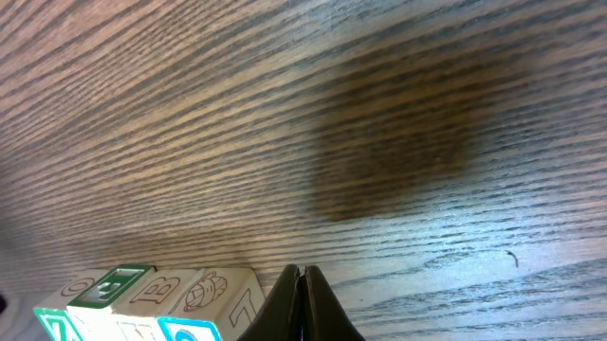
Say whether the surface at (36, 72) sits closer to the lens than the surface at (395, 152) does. no
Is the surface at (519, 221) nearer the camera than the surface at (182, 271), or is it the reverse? the surface at (519, 221)
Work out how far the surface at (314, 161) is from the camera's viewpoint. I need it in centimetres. 10.5cm
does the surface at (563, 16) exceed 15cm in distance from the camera no
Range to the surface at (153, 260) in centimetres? 15.7cm
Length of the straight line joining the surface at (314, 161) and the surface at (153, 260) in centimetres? 10.8cm
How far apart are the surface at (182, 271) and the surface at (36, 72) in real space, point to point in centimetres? 11.1cm
